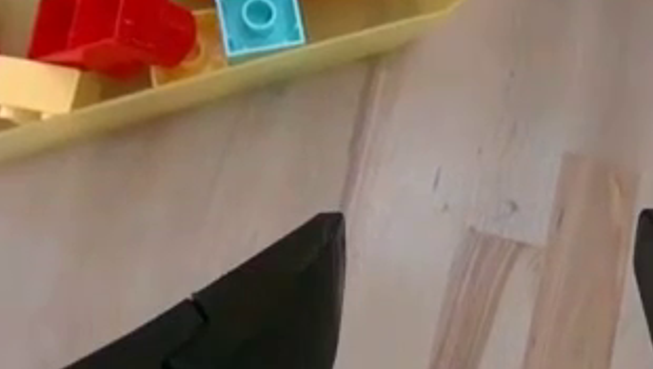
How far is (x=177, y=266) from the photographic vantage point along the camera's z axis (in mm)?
318

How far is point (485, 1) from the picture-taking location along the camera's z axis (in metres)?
0.33

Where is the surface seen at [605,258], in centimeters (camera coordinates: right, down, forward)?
(13.8, 3.7, 32.6)

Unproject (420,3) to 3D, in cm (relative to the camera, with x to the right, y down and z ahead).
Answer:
(4.5, -8.7, 31.9)

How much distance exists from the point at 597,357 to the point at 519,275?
0.06 metres

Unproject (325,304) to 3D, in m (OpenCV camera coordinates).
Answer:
(0.000, 0.016, 0.092)

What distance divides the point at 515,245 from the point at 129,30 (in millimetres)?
195

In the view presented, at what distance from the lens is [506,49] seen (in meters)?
0.33

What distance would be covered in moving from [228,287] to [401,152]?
0.25m

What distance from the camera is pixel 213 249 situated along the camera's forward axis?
319 millimetres

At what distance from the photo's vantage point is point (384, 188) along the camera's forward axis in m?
0.32

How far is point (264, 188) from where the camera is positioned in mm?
322

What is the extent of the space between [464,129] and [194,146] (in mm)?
126

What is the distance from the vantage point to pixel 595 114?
331 mm

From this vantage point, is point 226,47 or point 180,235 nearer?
point 226,47

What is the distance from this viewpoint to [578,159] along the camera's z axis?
329 mm

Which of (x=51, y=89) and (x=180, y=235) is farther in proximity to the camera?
(x=180, y=235)

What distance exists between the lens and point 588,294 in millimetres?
324

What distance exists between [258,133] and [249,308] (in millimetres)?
253

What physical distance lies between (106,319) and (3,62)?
11.5cm

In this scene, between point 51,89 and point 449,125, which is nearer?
point 51,89
